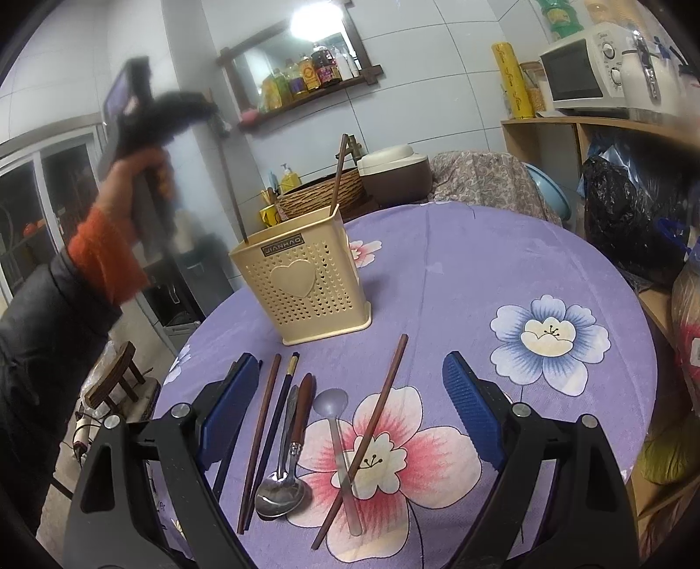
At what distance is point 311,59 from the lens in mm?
913

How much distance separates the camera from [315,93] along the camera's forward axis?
3.290 ft

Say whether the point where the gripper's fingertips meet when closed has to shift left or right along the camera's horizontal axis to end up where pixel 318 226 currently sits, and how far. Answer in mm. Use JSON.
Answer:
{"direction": "left", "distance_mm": 36}

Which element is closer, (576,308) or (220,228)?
(576,308)

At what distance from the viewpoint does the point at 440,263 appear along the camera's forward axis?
42.5 cm

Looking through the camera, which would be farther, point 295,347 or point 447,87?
point 447,87

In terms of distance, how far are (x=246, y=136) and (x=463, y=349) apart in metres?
1.465

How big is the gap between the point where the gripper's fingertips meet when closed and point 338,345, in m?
0.215

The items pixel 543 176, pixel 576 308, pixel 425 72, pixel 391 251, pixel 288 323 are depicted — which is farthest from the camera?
pixel 425 72

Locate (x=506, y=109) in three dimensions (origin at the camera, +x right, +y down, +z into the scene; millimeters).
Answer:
(754, -841, 942)

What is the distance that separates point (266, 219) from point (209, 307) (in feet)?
1.660

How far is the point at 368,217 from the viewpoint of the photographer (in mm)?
680

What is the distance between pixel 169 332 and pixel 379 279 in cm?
115.5

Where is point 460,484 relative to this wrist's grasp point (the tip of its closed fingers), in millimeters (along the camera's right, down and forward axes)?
(80, 112, 16)

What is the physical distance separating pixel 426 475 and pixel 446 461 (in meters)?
0.019

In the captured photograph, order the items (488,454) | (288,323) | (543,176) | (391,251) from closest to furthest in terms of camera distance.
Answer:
(488,454), (288,323), (391,251), (543,176)

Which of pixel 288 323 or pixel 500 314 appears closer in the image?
pixel 500 314

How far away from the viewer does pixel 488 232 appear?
45.8 centimetres

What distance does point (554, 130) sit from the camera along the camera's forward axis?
769 mm

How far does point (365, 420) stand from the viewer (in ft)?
0.753

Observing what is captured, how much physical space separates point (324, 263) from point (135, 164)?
23.2 cm

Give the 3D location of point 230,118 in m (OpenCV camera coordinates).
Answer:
(-0.625, -0.854, 1.109)

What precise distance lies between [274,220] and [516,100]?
1.260 m

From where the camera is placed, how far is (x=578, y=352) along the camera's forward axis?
0.188 m

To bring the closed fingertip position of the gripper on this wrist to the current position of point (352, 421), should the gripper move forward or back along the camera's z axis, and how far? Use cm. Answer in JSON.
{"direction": "forward", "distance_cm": 10.4}

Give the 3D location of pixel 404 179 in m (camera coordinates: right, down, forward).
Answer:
(0.167, -0.321, 0.786)

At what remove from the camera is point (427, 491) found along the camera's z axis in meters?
0.151
